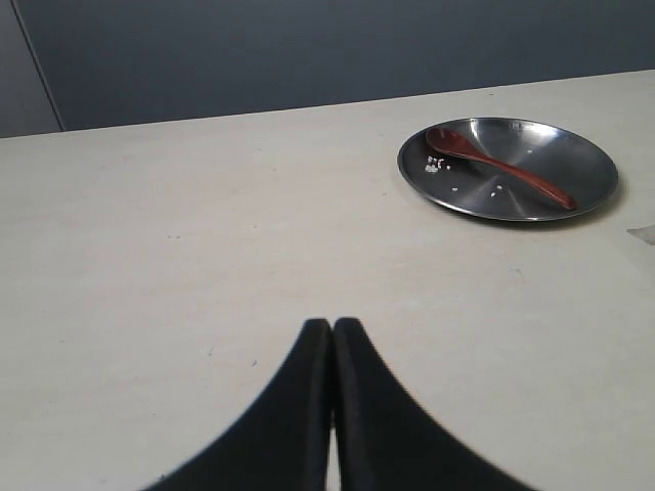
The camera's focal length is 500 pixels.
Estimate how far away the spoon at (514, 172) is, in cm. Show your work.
True size ≈ 16.1 cm
Edge pixels: (427, 133), (572, 198)
Apparent size = √((572 - 427)² + (198 - 133)²) = 159 px
Depth = focal length · true size / apparent size = 500 · 16.1 / 159 = 50.6 cm
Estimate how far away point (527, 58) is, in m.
0.86
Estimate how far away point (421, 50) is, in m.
0.82
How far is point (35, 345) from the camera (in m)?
0.34
